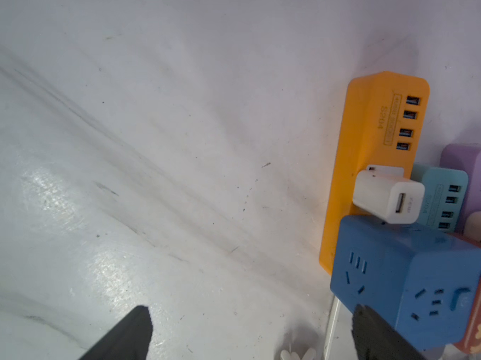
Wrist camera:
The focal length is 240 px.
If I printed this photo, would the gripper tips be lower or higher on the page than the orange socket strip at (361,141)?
Lower
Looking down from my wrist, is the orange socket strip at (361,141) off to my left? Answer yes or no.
No
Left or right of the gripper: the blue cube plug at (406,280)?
Right
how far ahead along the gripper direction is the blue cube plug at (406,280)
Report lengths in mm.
About 28 mm
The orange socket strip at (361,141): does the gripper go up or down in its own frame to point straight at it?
Up
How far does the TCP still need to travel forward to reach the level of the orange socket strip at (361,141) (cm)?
About 10.3 cm
